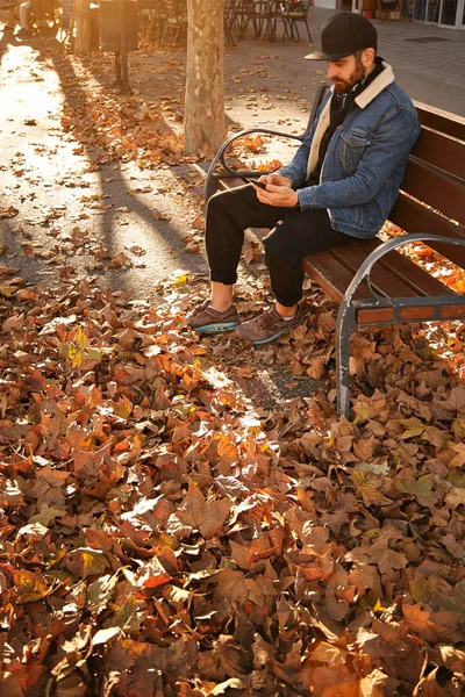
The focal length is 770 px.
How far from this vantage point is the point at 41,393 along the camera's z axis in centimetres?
360

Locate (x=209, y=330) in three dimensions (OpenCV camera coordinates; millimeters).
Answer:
(-126, -100, 4254)

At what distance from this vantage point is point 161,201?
259 inches

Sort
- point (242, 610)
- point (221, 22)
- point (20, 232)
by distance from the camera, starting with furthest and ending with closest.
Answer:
1. point (221, 22)
2. point (20, 232)
3. point (242, 610)

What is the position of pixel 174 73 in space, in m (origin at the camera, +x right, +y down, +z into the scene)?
(-1.05, -5.02, 13.98)

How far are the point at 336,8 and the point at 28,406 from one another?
79.8 feet

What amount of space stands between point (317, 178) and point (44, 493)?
2.40 meters

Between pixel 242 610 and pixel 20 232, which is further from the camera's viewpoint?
pixel 20 232

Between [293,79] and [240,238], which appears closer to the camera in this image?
[240,238]

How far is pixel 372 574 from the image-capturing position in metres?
2.49

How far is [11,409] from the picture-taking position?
3.49 m

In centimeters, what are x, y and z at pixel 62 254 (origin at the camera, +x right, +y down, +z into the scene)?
(-122, -67, 550)

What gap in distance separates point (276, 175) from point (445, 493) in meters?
1.98

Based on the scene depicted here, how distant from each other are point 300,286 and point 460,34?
17.0 meters

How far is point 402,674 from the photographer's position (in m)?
2.16

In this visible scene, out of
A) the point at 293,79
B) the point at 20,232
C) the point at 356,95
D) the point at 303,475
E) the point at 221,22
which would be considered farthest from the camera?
the point at 293,79

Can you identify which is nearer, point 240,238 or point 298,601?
point 298,601

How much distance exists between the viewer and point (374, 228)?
3.91m

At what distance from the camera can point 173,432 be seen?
327 cm

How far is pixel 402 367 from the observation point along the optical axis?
378 cm

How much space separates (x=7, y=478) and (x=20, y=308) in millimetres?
1811

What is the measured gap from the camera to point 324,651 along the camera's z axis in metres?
2.17

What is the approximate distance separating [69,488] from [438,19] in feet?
67.2
